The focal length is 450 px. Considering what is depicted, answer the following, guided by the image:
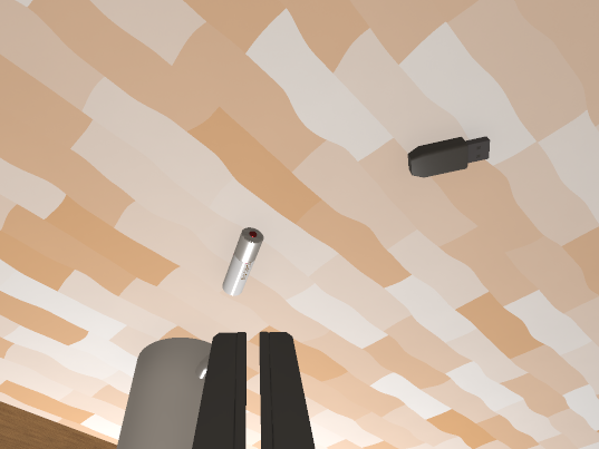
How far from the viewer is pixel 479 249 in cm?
30.9

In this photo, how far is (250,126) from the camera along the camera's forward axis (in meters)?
0.238

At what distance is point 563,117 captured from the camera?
25.1 cm

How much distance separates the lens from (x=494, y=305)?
1.142ft

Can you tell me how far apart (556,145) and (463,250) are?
8.3 cm

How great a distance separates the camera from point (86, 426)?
0.429 m

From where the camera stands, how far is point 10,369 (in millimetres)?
362

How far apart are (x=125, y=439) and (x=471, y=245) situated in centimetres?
26.3

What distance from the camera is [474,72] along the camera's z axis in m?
0.230

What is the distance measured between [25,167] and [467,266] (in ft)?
0.935

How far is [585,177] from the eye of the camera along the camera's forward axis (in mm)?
278

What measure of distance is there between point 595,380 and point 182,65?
1.418ft

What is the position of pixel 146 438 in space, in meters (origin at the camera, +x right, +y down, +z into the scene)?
(-0.100, 0.139, 0.290)

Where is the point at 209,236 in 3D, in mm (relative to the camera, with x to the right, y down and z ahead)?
(-58, 8, 285)

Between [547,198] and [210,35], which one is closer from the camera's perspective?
[210,35]
